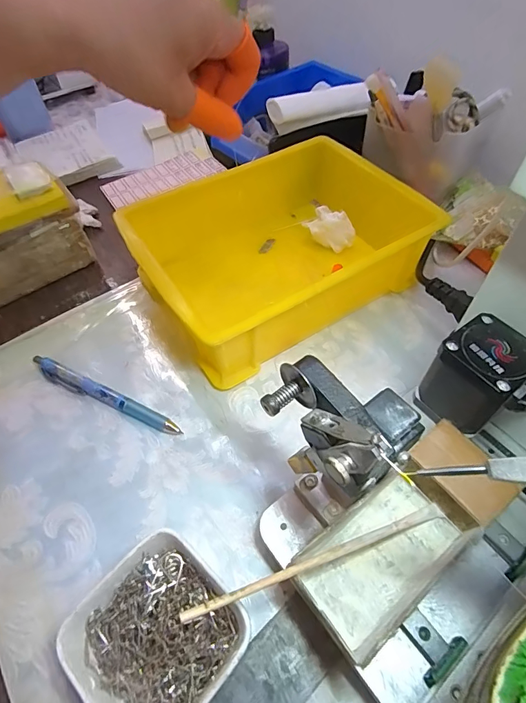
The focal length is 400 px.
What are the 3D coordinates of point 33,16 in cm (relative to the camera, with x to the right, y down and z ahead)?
(-10.3, -14.9, 17.5)

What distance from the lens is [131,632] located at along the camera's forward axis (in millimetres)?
221

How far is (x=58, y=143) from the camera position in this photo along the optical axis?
552mm

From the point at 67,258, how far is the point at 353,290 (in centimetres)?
27.8

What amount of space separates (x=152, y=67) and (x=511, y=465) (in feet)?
0.76

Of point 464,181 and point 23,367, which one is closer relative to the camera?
point 23,367

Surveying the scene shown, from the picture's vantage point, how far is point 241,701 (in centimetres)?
21.6

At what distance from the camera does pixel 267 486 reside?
0.28 meters

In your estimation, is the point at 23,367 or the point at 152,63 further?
the point at 23,367

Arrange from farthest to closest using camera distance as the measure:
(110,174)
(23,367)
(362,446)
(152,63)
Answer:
(110,174)
(23,367)
(152,63)
(362,446)

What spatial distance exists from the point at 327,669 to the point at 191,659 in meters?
0.07

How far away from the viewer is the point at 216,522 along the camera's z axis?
0.27 metres

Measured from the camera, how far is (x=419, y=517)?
23.9 centimetres

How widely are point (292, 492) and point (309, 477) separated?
1.5 centimetres

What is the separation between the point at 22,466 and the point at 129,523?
93 millimetres

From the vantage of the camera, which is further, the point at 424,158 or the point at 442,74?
the point at 424,158

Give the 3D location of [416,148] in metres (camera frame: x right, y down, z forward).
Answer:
(0.148, -0.196, 0.389)

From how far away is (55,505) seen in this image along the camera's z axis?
0.28 metres

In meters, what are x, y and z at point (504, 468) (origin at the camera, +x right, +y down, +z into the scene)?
(0.075, 0.036, 0.128)

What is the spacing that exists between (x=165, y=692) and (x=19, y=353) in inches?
10.88

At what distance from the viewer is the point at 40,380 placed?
33.3 cm

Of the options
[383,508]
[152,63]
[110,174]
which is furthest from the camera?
[110,174]

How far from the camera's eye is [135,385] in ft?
1.08
